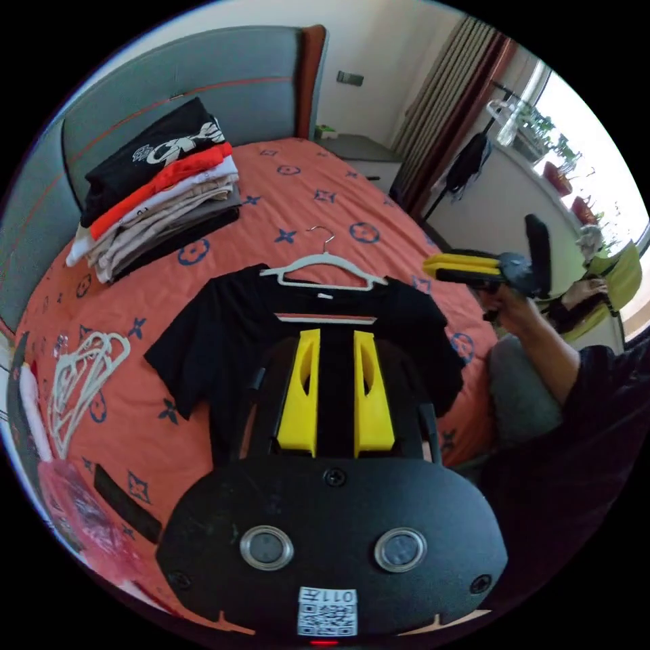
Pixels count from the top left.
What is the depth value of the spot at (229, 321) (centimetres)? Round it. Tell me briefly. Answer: The camera sees the spot at (229, 321) at a depth of 26 cm.
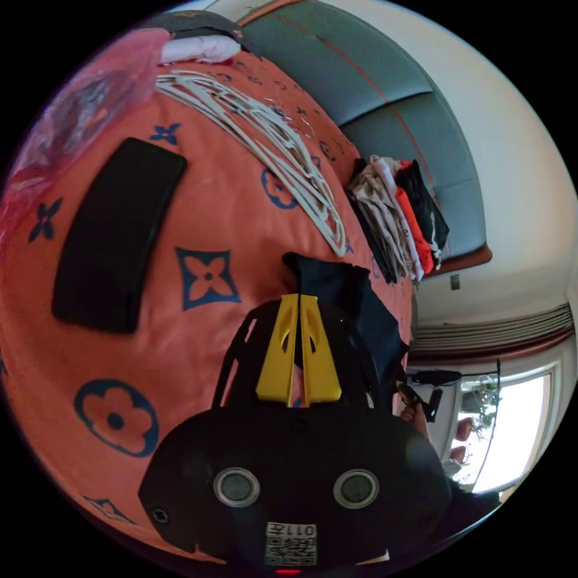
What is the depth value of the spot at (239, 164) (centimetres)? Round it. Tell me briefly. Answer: The camera sees the spot at (239, 164) at a depth of 17 cm.
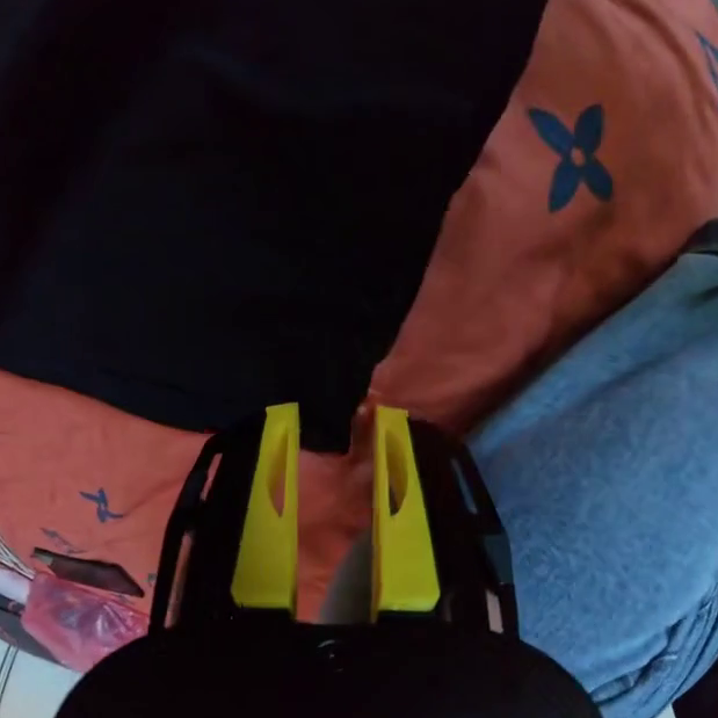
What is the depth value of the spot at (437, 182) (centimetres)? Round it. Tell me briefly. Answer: The camera sees the spot at (437, 182) at a depth of 13 cm.
